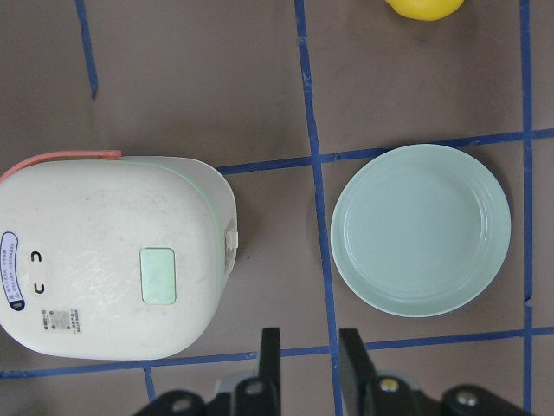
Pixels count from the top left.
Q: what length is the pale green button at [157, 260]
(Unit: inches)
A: around 1.7 inches
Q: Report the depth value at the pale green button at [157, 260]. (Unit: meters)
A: About 0.301 meters from the camera.
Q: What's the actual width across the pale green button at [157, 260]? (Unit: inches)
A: 1.0 inches or so.
